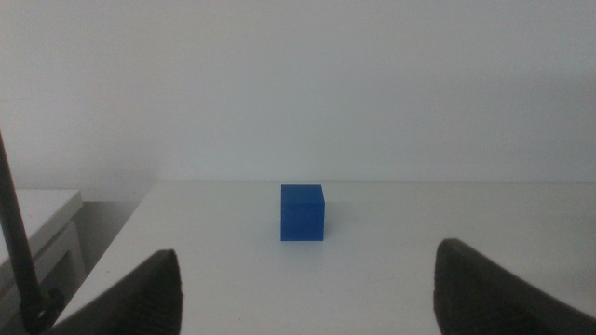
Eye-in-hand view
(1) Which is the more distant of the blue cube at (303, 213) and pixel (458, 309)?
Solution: the blue cube at (303, 213)
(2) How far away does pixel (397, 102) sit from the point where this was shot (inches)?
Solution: approx. 23.8 in
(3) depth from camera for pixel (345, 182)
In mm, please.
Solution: approx. 656 mm
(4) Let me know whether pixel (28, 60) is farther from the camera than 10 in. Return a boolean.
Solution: true
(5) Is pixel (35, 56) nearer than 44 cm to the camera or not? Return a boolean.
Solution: false
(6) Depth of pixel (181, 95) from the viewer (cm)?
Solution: approx. 60.2 cm
